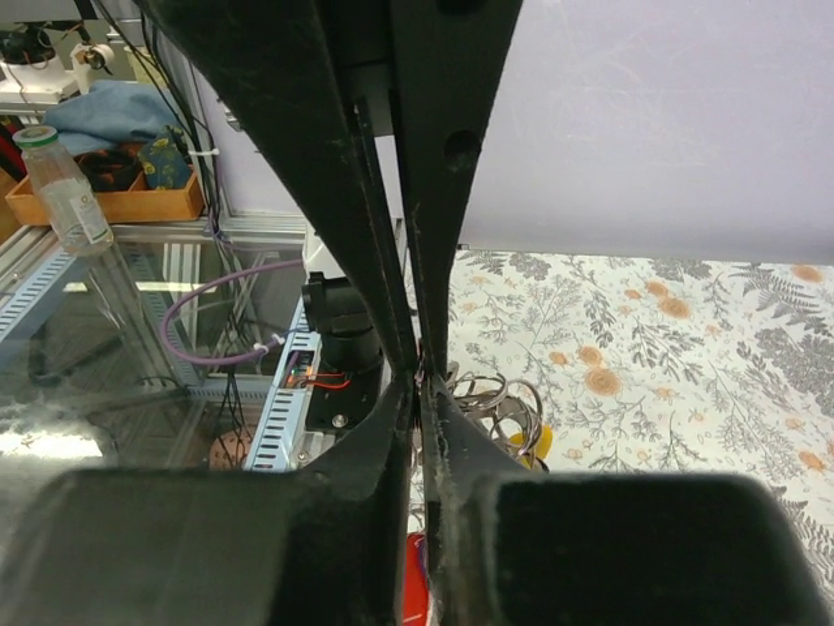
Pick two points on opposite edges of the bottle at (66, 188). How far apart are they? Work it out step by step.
Physical span ≈ 6.2 cm
Endpoints: (42, 201), (86, 178)
Apparent span = sqrt((86 - 42)^2 + (201 - 178)^2) = 50 px
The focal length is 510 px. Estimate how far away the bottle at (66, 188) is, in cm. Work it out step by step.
Distance = focal length * physical span / apparent span = 510 * 6.2 / 50 = 63.2 cm
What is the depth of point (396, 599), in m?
0.07
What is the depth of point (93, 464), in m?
0.48
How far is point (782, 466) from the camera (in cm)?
49.5
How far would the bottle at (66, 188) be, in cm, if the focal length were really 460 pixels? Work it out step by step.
Distance = focal length * physical span / apparent span = 460 * 6.2 / 50 = 57.0 cm
